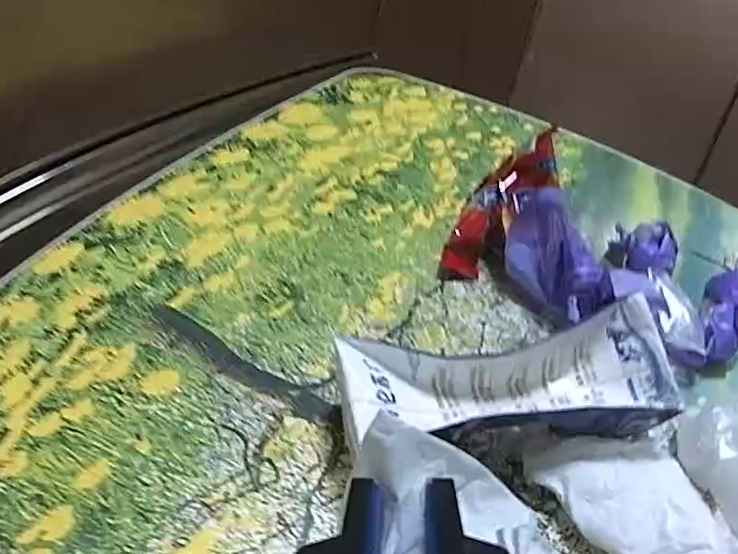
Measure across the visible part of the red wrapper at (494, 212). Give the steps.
Real span ≈ 9.6 cm
Edges: (442, 277), (553, 140)
Span in pixels = sqrt((553 - 442)^2 + (277 - 140)^2) = 176 px
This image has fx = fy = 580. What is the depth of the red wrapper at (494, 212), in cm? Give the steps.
Depth = focal length * real span / span in pixels = 580 * 9.6 / 176 = 31.6 cm
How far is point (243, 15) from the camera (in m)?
0.45
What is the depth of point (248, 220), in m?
0.30
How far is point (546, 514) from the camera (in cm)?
20.5
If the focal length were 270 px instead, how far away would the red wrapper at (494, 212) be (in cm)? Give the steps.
Depth = focal length * real span / span in pixels = 270 * 9.6 / 176 = 14.7 cm
